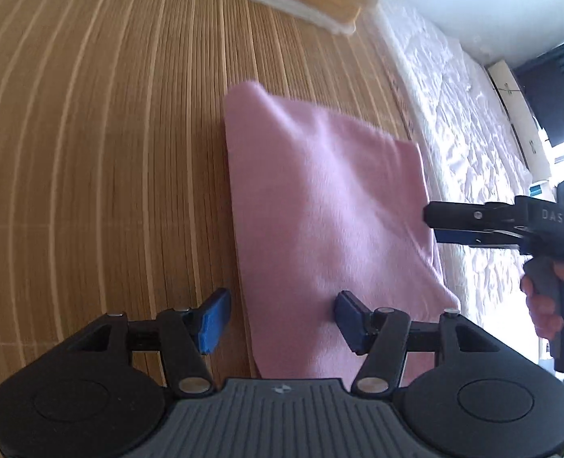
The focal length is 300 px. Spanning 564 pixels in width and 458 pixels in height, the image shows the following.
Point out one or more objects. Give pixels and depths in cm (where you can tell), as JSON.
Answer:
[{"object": "bamboo mat", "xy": [103, 154], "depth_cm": 14.6}, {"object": "pink garment", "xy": [325, 214]}]

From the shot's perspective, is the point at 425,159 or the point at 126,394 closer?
the point at 126,394

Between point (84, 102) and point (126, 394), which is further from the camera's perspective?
point (84, 102)

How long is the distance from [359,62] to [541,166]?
216.3cm

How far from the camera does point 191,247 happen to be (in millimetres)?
162

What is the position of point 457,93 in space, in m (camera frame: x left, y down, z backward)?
(-0.874, -0.688, -1.222)

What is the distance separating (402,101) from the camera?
0.329 metres

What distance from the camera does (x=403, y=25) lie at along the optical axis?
1.115m

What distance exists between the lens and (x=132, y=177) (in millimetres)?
153

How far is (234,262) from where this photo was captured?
17.3 centimetres

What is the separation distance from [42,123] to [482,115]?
187.3 cm

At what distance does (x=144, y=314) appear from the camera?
140mm

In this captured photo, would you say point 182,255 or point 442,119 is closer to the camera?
point 182,255

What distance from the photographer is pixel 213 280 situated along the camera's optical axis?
0.164 metres

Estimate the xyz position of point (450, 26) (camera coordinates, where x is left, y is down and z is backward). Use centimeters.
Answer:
(-105.8, -129.8, -137.4)

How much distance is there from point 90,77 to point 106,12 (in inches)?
2.88

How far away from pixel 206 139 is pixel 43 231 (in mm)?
112

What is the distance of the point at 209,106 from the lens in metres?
0.188
